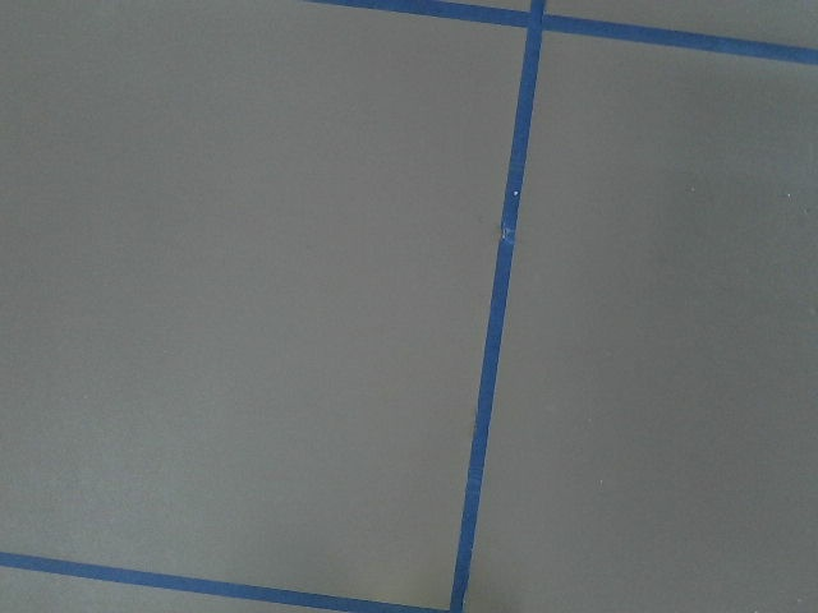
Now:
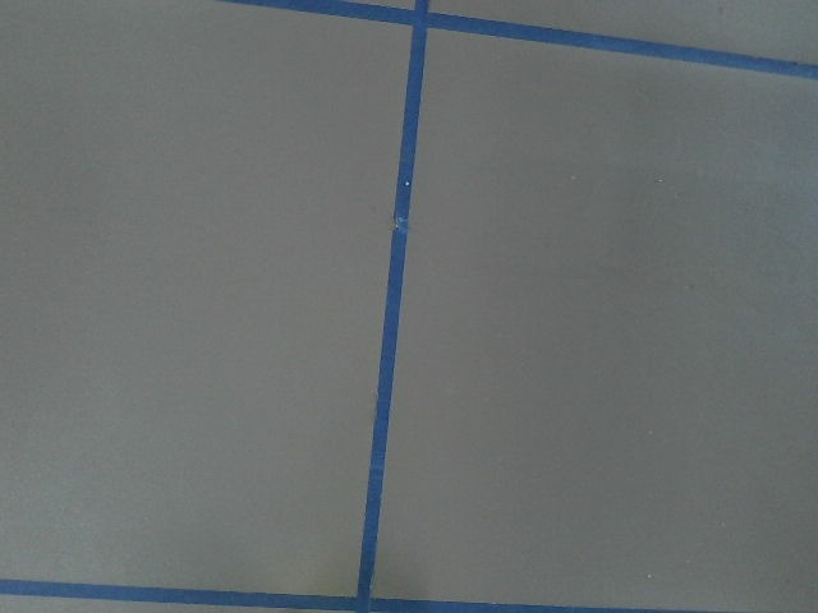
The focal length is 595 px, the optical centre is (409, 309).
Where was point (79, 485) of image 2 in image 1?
[185, 483]
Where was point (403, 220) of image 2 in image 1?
[510, 231]
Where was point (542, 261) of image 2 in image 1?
[655, 276]
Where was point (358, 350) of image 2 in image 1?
[459, 362]
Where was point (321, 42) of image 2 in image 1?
[432, 48]
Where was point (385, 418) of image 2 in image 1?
[484, 432]
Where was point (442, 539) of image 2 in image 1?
[538, 558]
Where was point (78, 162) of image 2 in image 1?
[192, 169]
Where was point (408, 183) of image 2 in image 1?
[517, 192]
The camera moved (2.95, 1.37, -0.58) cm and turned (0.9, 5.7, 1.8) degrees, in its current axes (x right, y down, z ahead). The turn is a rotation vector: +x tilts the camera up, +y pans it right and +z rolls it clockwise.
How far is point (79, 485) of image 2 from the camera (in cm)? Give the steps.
In image 1: (185, 483)
Lens distortion: small
With the camera's turn undone = (185, 483) rotated by (-0.9, -5.7, -1.8) degrees = (119, 509)
Shift in x = 119 − 79 = 40 px
Pixels from centre = 119 − 409 = -290 px
Depth = (focal length × move right − pixels from centre × move ahead) / shift = (595 × 2.95 − (-290) × (-0.58)) / 40 = (1755.25 − 168.2) / 40 = 1587.05 / 40 = 39.7 cm
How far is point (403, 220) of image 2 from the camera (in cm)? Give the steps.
In image 1: (510, 231)
Lens distortion: small
With the camera's turn undone = (510, 231) rotated by (-0.9, -5.7, -1.8) degrees = (447, 239)
Shift in x = 447 − 403 = 44 px
Pixels from centre = 447 − 409 = 38 px
Depth = (focal length × move right − pixels from centre × move ahead) / shift = (595 × 2.95 − 38 × (-0.58)) / 44 = (1755.25 − (-22.04)) / 44 = 1777.29 / 44 = 40.4 cm
